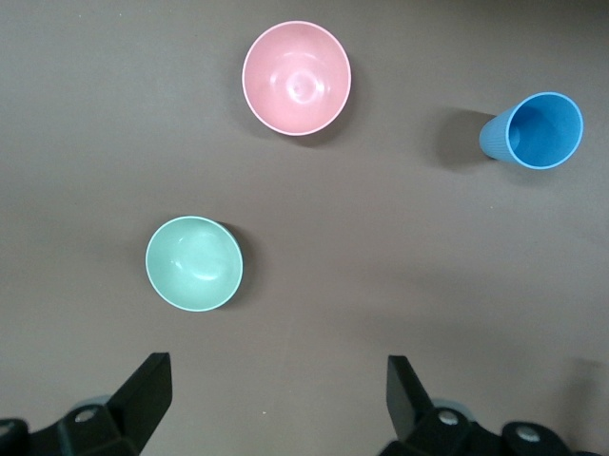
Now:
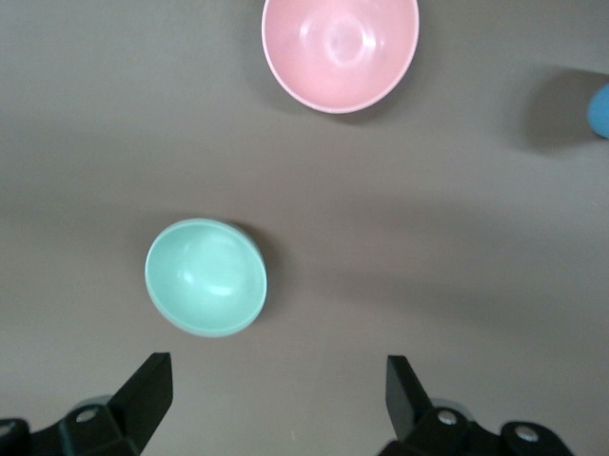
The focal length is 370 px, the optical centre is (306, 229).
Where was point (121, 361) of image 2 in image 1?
[117, 344]
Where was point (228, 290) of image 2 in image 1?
[212, 277]
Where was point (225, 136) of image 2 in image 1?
[213, 154]
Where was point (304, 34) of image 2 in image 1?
[273, 82]
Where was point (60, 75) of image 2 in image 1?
[89, 107]
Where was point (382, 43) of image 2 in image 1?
[328, 88]
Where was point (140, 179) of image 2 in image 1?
[145, 187]
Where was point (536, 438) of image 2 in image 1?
on the gripper
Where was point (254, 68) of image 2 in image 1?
[237, 105]
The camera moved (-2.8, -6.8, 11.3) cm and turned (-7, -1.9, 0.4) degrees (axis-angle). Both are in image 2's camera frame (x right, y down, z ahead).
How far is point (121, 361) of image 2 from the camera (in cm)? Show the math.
Same point in image 1: (117, 344)
Lens distortion: small
Without the rotation = (117, 344) rotated by (7, 1.9, -0.4) degrees = (138, 296)
Shift in y = 296 - 361 = -65 px
Pixels from centre = 296 - 229 = 67 px
Depth = (focal length × move down - pixels from centre × move ahead) / shift = (370 × (-6.8) - 67 × 11.3) / (-65) = (-2516 - 757.1) / (-65) = -3273.1 / (-65) = 50.4 cm
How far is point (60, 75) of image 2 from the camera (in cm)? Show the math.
Same point in image 1: (89, 107)
Lens distortion: small
Without the rotation = (89, 107) rotated by (7, 1.9, -0.4) degrees = (94, 59)
Shift in x = 94 - 60 = 34 px
Pixels from centre = 94 - 306 = -212 px
Depth = (focal length × move right - pixels from centre × move ahead) / shift = (370 × (-2.8) - (-212) × 11.3) / 34 = (-1036 - (-2395.6)) / 34 = 1359.6 / 34 = 40.0 cm
